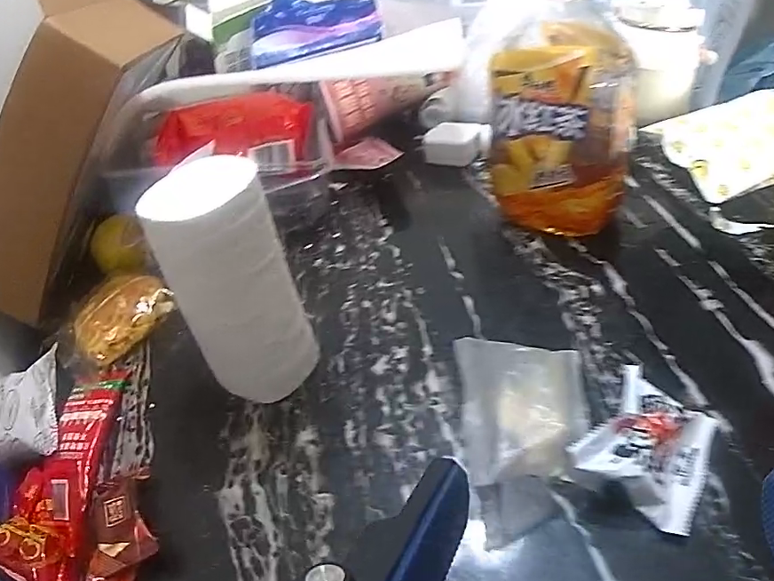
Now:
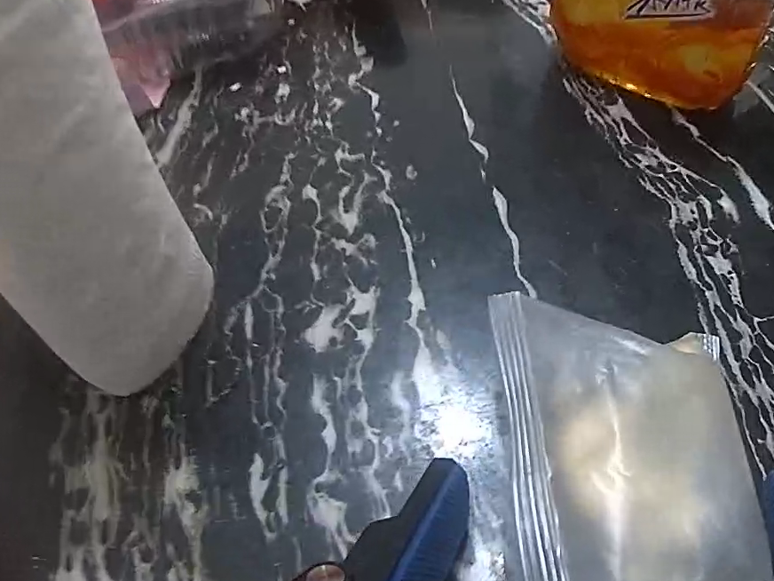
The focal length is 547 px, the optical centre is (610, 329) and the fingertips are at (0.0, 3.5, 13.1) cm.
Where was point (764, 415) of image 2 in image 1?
[606, 388]
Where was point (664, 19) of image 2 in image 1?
[549, 186]
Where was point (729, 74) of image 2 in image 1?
[594, 211]
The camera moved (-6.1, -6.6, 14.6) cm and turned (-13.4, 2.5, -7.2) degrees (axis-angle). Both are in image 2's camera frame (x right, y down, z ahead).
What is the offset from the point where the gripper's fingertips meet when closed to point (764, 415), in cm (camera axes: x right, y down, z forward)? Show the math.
Match in image 1: (606, 388)
Lens distortion: small
Corrected for the turn = (606, 388) rotated by (13.4, -2.5, 7.2) degrees = (583, 257)
Disparity in x = 583 − 764 = -181 px
Pixels from centre = 583 − 610 = -27 px
Depth = (focal length × move right − pixels from centre × move ahead) / disparity = (547 × (-6.1) − (-27) × 14.6) / (-181) = (-3336.7 − (-394.2)) / (-181) = -2942.5 / (-181) = 16.3 cm
Right of the camera ≈ 4.8 cm
Down from the camera ≈ 2.7 cm
Offset = (right, down, depth) − fingertips = (4.8, 2.7, 16.3) − (0.0, 3.5, 13.1) = (4.8, -0.8, 3.2) cm
Would the fingertips close on that exact spot? no
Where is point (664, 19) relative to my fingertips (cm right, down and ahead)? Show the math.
Match in image 1: (549, 186)
Lens distortion: too large to triangulate
Depth by eye ≈ 19.1 cm
Right of the camera ≈ 2.2 cm
Down from the camera ≈ -12.3 cm
Offset = (right, down, depth) − fingertips = (2.2, -12.3, 19.1) − (0.0, 3.5, 13.1) = (2.2, -15.8, 6.0) cm
Would the fingertips close on that exact spot? no
